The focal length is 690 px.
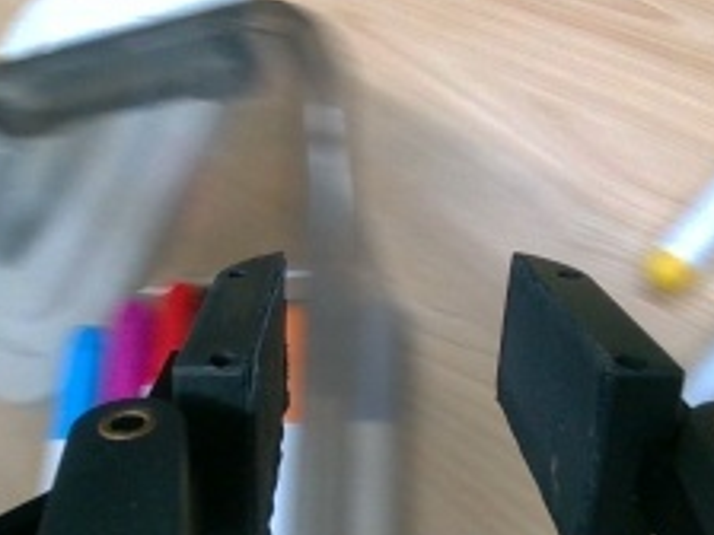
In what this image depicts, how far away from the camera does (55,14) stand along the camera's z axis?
41.2 centimetres

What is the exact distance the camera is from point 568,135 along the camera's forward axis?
0.931 ft

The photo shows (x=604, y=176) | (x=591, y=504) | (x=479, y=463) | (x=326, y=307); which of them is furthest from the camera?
(x=604, y=176)

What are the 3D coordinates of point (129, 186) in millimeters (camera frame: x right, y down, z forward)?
(-113, -40, 339)

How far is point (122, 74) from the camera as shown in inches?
8.19

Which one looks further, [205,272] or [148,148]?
[148,148]

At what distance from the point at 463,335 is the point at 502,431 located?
38mm

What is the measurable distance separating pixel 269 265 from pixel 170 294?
193mm

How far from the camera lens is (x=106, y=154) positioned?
1.154 ft

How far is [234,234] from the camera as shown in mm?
315

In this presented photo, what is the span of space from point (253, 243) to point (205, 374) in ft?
0.78

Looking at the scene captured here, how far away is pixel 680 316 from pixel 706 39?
0.387 feet

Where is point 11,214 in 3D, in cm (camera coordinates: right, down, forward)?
(-18.0, -2.7, 35.2)

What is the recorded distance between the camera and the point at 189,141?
1.130 feet

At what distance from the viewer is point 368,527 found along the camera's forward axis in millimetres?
245

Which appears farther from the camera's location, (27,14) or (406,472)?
(27,14)

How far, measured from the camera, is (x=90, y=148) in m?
0.36

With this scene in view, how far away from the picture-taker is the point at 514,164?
11.26 inches

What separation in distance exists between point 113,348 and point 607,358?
0.24 meters

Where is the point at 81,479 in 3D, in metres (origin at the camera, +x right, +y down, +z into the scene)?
(-0.025, 0.019, 0.061)

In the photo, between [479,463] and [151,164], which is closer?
[479,463]

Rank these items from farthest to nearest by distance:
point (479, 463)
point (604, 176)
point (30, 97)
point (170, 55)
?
point (604, 176) > point (479, 463) > point (30, 97) > point (170, 55)

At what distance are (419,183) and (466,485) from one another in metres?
0.12
